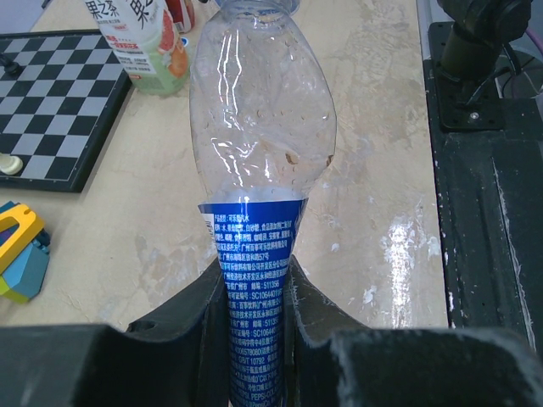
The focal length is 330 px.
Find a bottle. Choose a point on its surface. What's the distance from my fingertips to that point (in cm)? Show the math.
Where the fingertips would meet: pixel (258, 260), depth ~ 14.8 cm
Bottle: pixel (140, 31), depth ~ 39.9 cm
Ahead = object depth - fingertip depth = 39.9 - 14.8 = 25.1 cm
Right of the fingertips ~ -15.8 cm
Down from the fingertips ~ -23.7 cm
Straight-line distance = sqrt(ahead**2 + right**2 + down**2) = sqrt(25.1**2 + (-15.8)**2 + (-23.7)**2) = 38.0 cm
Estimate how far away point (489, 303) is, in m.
0.302
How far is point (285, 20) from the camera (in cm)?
11.3
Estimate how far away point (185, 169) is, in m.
0.424
